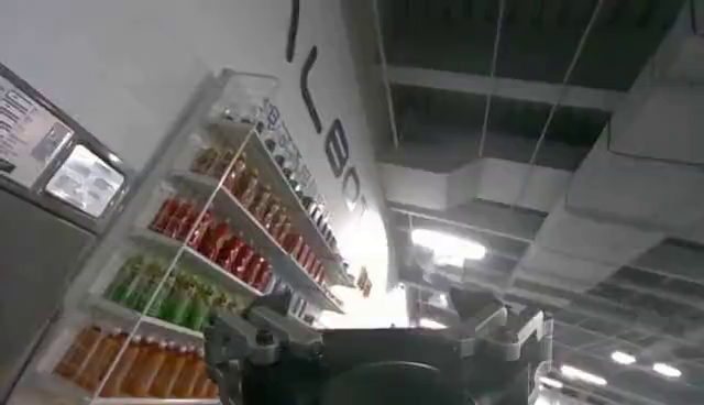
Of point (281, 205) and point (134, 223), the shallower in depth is point (134, 223).
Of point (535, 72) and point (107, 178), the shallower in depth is point (107, 178).
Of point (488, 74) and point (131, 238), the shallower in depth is point (131, 238).
